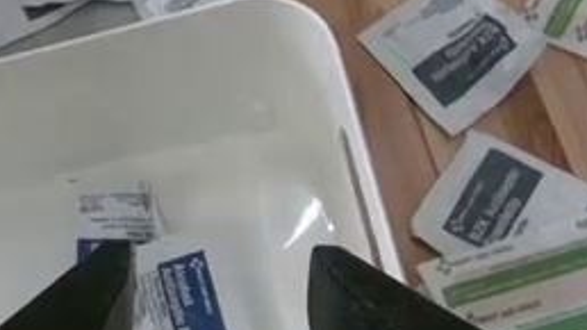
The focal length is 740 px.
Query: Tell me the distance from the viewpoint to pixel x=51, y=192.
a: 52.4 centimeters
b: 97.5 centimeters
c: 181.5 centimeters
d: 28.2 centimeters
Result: d: 28.2 centimeters
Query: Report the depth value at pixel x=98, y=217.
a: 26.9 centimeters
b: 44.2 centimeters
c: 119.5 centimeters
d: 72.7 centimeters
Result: a: 26.9 centimeters
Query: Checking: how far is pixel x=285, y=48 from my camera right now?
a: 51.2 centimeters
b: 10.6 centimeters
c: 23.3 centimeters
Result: c: 23.3 centimeters
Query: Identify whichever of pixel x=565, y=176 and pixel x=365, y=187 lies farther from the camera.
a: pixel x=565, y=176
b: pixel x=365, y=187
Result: a: pixel x=565, y=176
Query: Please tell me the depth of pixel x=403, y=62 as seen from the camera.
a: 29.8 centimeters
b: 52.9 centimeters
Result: a: 29.8 centimeters
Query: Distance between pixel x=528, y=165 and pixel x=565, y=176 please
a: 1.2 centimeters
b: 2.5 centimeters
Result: a: 1.2 centimeters
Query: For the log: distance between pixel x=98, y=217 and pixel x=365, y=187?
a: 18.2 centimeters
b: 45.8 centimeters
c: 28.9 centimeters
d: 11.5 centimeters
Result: d: 11.5 centimeters
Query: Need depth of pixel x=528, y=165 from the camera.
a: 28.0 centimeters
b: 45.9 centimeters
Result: a: 28.0 centimeters
